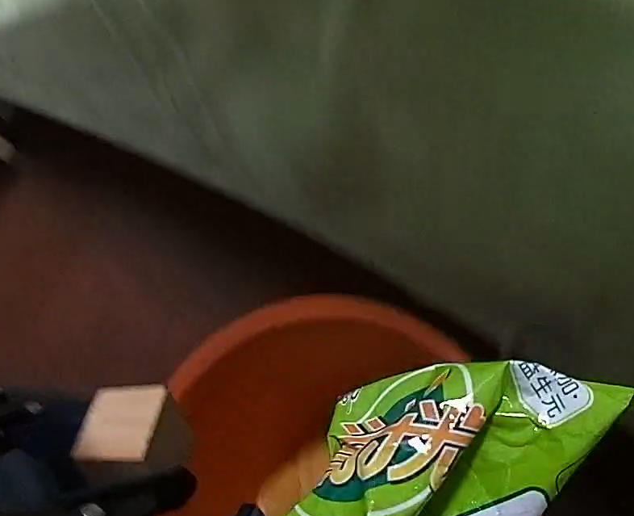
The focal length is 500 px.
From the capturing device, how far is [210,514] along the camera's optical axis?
1.029 ft

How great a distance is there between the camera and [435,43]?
0.451 feet

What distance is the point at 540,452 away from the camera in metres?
0.081

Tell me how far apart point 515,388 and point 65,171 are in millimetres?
1211

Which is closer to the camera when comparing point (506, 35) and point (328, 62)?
point (506, 35)

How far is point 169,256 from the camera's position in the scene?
0.778m

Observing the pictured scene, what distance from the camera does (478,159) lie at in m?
0.163

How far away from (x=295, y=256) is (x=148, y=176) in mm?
408

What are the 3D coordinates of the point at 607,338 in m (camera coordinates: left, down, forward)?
(-0.118, 0.028, 0.177)

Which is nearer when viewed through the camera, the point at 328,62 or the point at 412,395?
the point at 412,395

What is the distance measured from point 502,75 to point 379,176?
0.322 feet

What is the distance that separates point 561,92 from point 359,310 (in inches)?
7.10

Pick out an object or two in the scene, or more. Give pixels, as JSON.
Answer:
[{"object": "green snack bag", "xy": [415, 514]}]

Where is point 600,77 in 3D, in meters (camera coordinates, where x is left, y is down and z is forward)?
(-0.065, -0.048, 0.101)

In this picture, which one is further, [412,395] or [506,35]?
[506,35]

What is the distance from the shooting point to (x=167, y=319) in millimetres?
716

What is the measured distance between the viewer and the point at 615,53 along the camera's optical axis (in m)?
0.093

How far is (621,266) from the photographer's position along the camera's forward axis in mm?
140
